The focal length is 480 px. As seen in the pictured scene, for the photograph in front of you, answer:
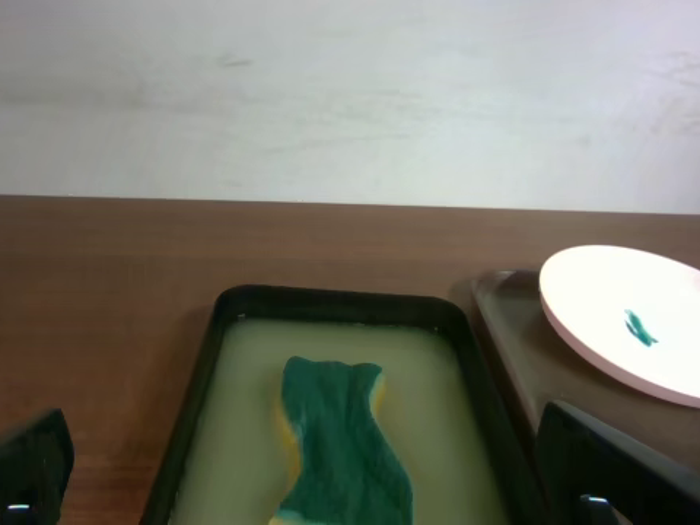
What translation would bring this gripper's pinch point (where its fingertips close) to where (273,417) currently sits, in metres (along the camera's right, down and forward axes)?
(-0.041, 0.067, 0.209)

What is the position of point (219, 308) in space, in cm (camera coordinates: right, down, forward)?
(-10.5, 3.7, 37.0)

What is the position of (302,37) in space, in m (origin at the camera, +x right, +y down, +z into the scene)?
(-0.056, -0.259, 0.541)

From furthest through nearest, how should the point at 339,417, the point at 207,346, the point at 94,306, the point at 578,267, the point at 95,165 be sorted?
the point at 95,165
the point at 578,267
the point at 94,306
the point at 207,346
the point at 339,417

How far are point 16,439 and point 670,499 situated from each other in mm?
98

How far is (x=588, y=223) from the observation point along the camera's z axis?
2.168ft

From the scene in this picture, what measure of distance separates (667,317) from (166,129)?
0.574 m

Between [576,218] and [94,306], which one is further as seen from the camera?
[576,218]

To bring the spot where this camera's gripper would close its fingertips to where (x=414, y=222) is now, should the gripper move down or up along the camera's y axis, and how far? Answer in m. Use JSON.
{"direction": "up", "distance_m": 0.085}

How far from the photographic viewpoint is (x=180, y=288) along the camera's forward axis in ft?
1.425

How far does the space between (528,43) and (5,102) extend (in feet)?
2.070

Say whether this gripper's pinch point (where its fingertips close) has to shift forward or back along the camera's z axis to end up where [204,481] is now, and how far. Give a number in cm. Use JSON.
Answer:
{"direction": "forward", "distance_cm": 16.3}

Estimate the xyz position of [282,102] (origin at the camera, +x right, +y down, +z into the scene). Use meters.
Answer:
(-0.084, -0.195, 0.574)

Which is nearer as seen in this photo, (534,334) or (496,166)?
(534,334)

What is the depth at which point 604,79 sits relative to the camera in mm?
608

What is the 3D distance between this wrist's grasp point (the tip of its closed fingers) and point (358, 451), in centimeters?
18.6

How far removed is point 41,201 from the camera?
57.4 cm

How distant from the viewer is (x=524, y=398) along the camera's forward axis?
0.353 metres

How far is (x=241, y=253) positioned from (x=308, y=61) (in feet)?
0.791

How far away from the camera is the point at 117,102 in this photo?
0.550 m

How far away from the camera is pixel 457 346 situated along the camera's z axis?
374 mm

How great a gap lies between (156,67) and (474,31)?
1.225ft

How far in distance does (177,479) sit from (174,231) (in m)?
0.343

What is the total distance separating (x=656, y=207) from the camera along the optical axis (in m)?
0.709

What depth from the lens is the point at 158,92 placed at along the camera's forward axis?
21.68 inches

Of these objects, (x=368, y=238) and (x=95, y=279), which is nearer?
(x=95, y=279)

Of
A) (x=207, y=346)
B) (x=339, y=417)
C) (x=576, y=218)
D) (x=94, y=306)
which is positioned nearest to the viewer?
(x=339, y=417)
